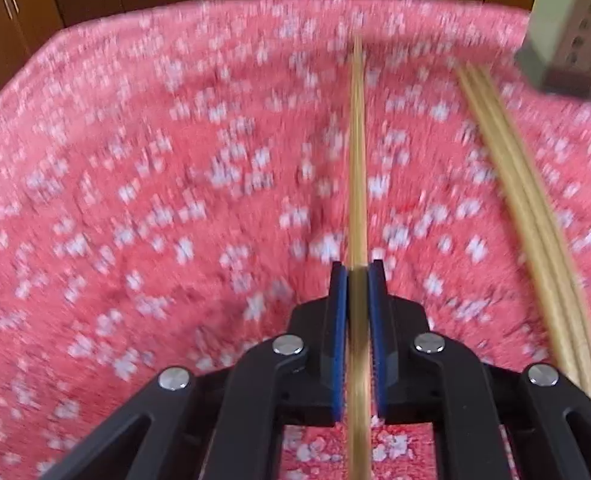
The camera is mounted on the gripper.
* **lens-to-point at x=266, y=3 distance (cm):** 28.9
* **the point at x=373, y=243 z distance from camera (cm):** 15.5
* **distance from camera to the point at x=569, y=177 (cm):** 15.9
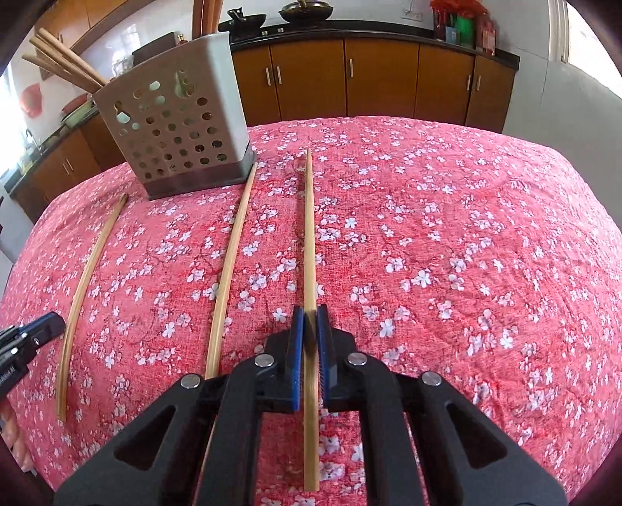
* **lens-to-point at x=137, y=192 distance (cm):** 24.5
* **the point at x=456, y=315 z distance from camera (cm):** 12.1
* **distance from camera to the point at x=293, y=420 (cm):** 9.9
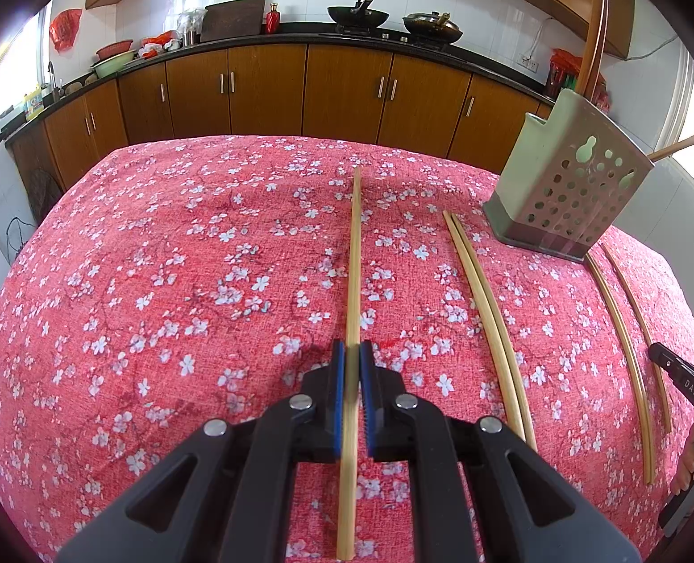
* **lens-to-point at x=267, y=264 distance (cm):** 15.8
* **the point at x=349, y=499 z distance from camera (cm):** 8.5
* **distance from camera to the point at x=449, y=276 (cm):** 17.2
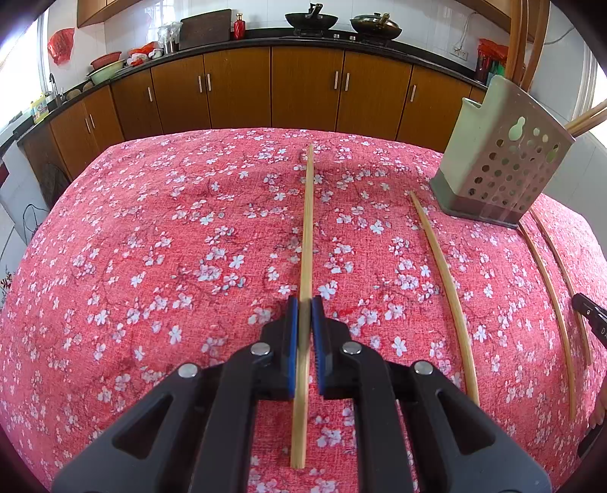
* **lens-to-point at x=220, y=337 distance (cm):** 11.7
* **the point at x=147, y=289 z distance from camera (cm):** 13.0
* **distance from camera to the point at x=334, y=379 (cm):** 6.7
